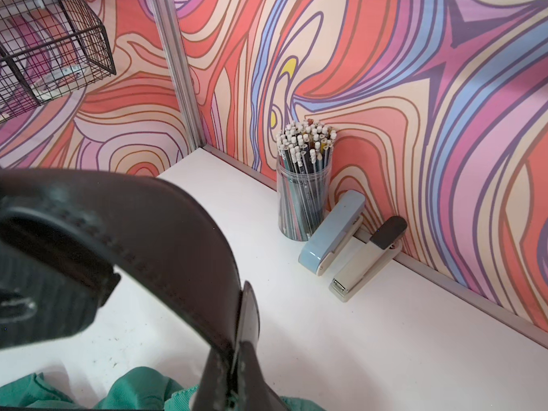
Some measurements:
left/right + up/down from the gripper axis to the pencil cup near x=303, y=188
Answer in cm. Right 9.9 centimetres / down 8.0 centimetres.
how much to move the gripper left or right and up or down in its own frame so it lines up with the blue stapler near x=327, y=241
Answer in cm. Right 14.1 centimetres / down 15.7 centimetres.
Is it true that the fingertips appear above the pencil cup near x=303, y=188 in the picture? No.
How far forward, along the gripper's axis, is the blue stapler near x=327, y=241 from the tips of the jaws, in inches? 11.9 inches.
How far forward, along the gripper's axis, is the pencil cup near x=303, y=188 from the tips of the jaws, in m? 0.325 metres.
